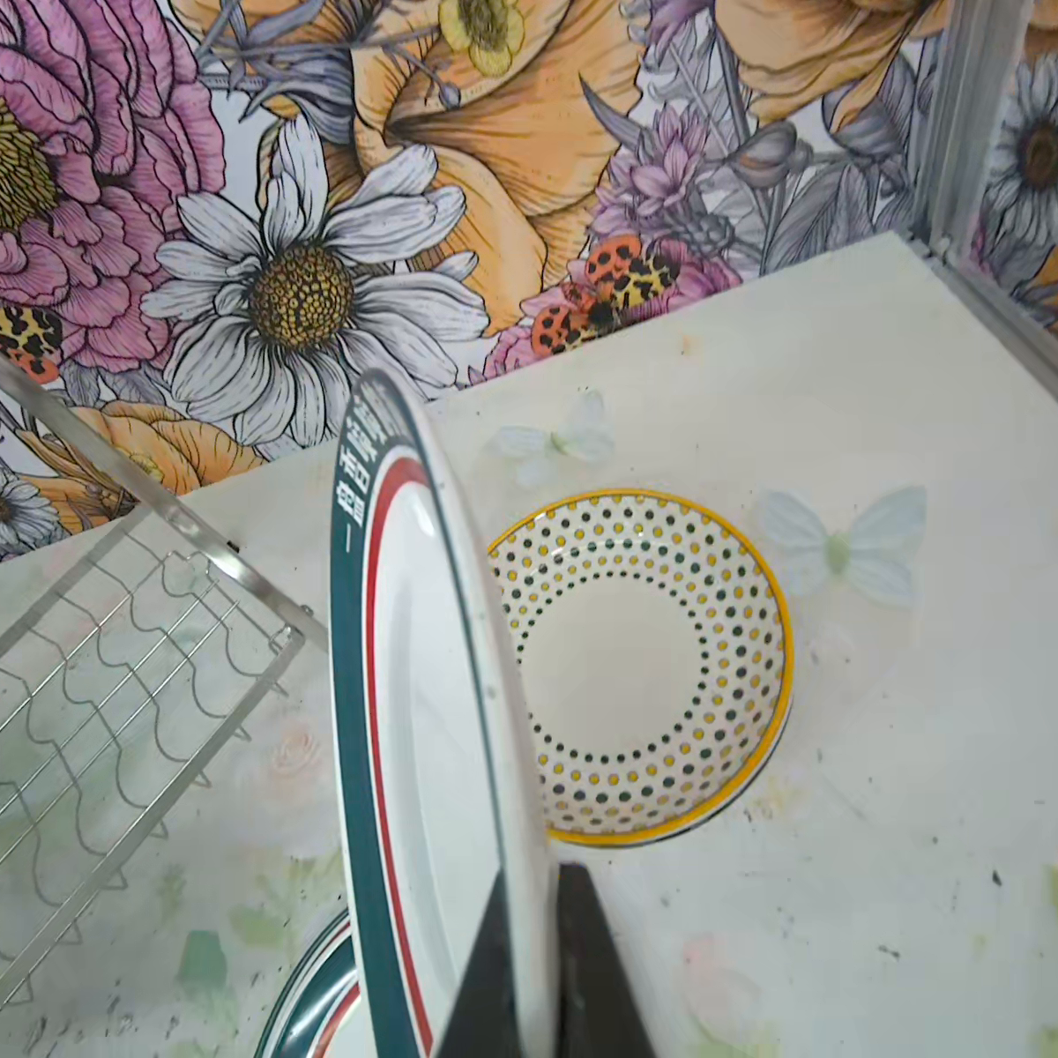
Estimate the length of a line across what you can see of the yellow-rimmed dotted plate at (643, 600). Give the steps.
True size ≈ 20.2 cm
Edges: (617, 490), (691, 826)
Size in the image = √((691 − 617)² + (826 − 490)²) = 344 px
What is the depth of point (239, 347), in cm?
56.0
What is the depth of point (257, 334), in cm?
55.5
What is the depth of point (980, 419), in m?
0.42
